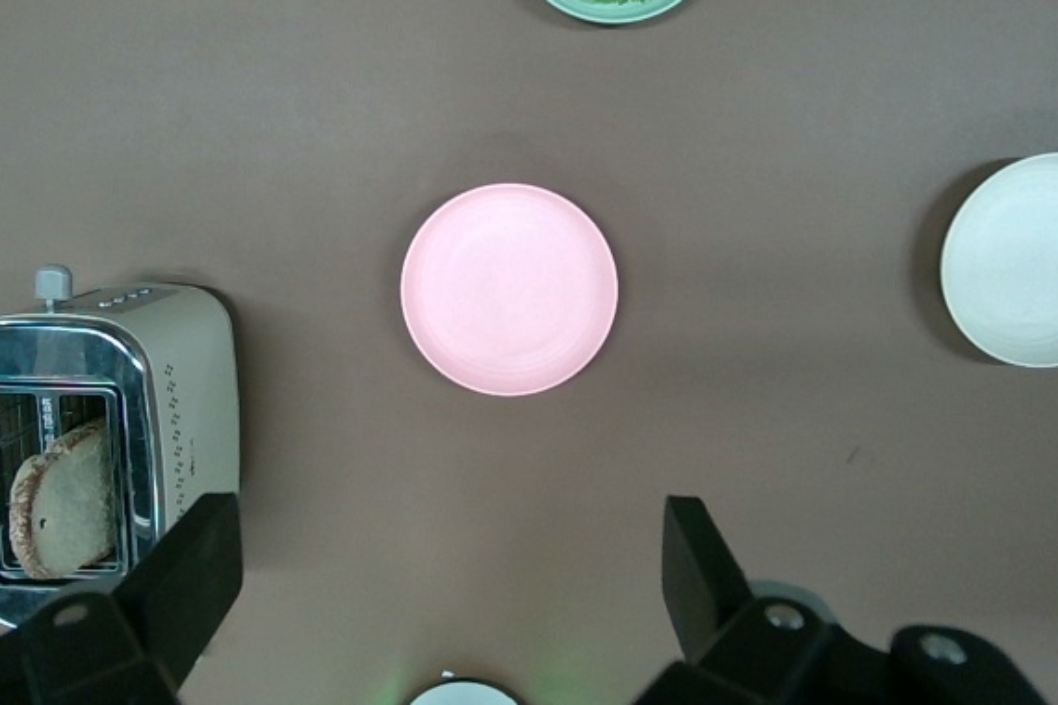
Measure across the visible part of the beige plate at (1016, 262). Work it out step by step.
Physical size ≈ 18.4 cm
Edges: (1012, 162), (1012, 364)
Apparent size = 364 - 162 = 202 px
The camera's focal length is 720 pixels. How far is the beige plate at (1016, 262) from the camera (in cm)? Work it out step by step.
Depth = focal length * physical size / apparent size = 720 * 18.4 / 202 = 65.6 cm
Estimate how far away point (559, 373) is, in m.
0.673
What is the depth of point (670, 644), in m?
0.724
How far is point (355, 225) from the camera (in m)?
0.674
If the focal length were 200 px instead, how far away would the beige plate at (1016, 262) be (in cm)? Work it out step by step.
Depth = focal length * physical size / apparent size = 200 * 18.4 / 202 = 18.2 cm
